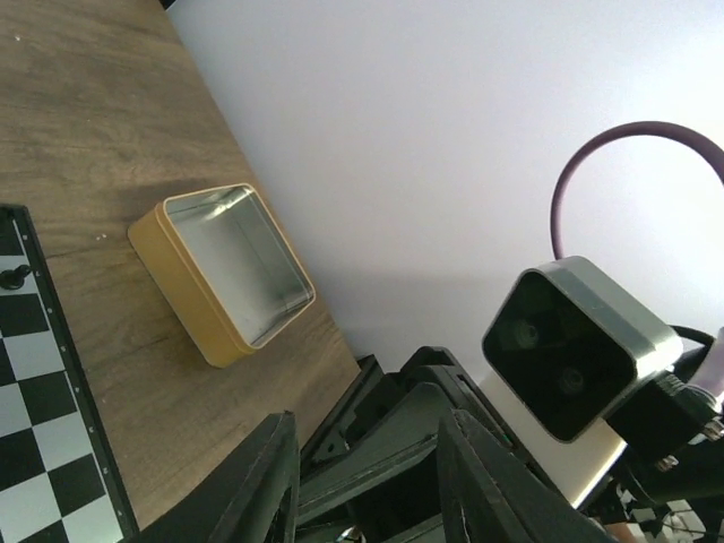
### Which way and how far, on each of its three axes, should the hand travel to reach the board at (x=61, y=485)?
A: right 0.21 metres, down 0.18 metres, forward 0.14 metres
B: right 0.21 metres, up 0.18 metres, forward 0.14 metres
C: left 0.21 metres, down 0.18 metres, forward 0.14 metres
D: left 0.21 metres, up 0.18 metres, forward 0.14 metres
C

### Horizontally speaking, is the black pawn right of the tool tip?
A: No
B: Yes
A

